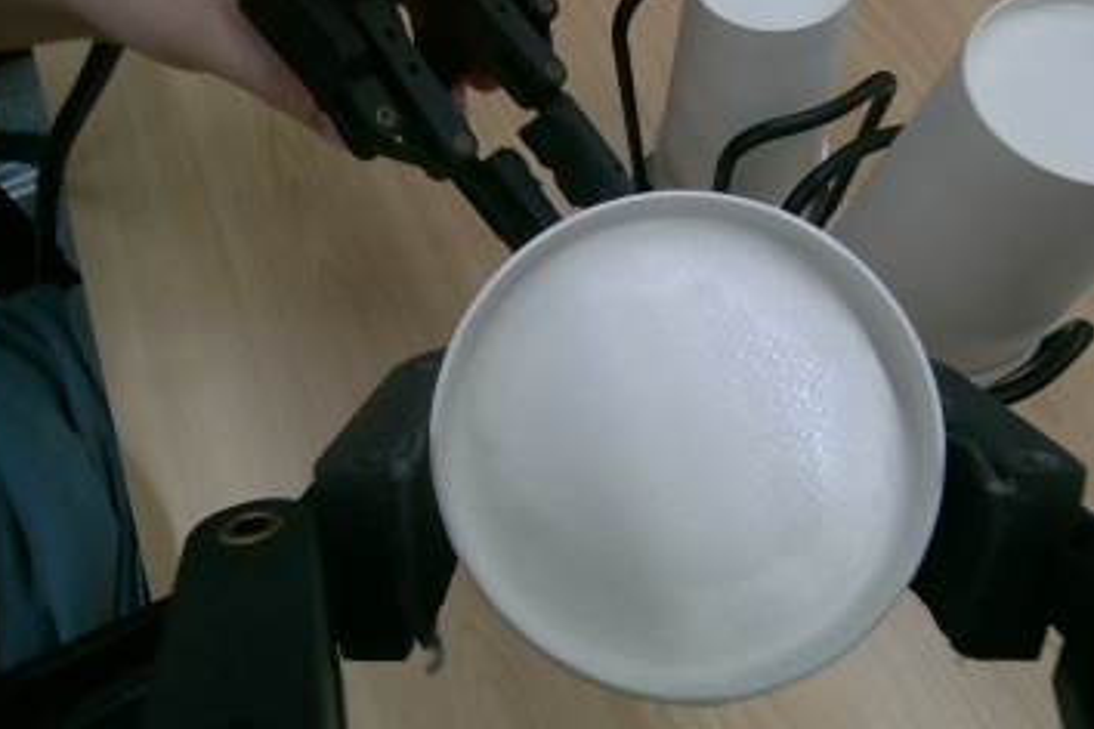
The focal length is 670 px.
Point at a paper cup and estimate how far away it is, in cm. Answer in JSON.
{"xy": [687, 427], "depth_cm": 7.8}
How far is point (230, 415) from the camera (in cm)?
33.5
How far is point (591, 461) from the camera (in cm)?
7.8
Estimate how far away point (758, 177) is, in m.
0.266
